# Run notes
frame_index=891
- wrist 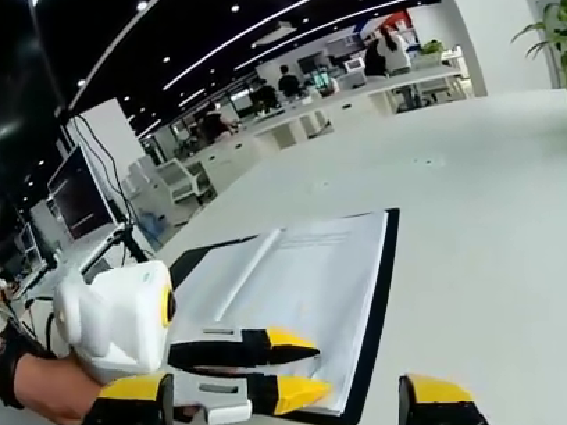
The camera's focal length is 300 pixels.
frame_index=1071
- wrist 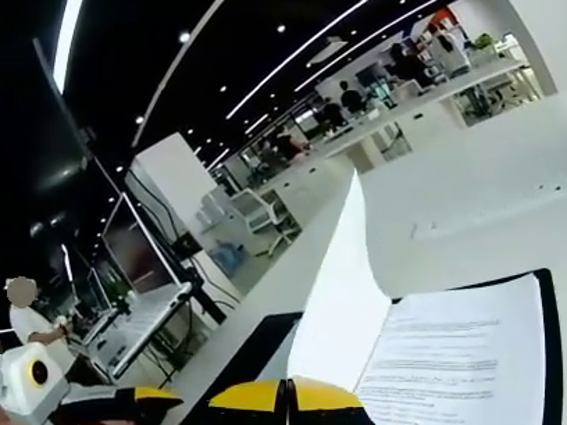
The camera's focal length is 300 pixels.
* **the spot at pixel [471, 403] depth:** 6.0 inches.
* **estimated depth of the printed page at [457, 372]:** 7.4 inches.
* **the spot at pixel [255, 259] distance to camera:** 153.4 inches.
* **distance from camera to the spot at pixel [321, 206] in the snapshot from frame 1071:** 112.7 inches.
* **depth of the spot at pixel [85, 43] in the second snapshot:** 80.0 inches.
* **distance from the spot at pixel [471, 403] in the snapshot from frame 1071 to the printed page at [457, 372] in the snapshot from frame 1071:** 1.4 inches.
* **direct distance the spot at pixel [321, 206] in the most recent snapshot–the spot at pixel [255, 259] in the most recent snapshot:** 57.2 inches.
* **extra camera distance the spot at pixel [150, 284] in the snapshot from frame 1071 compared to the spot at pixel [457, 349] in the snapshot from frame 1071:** 18.7 inches.
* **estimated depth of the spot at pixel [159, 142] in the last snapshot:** 184.1 inches.
